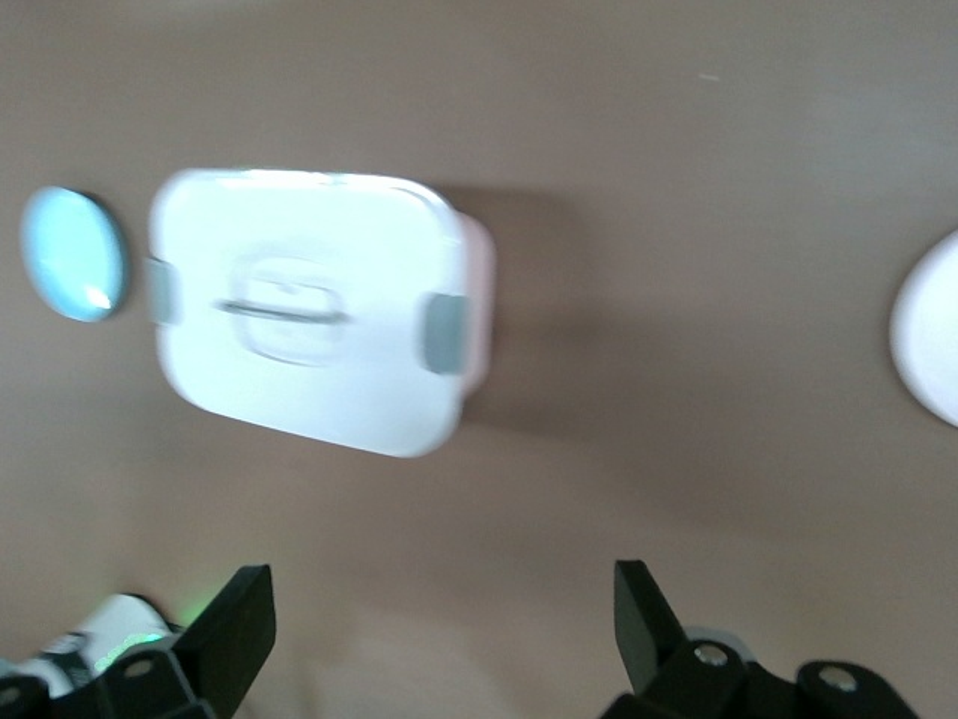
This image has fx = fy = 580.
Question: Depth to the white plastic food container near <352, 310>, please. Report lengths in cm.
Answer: around 49.7 centimetres

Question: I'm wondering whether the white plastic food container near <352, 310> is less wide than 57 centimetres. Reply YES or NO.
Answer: YES

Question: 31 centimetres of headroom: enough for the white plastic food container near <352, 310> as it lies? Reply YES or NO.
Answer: YES

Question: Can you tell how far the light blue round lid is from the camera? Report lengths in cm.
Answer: around 82.8 centimetres

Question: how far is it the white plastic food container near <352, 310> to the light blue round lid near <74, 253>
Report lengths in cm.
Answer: around 59.3 centimetres

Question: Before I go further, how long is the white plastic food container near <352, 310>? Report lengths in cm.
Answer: around 34.0 centimetres

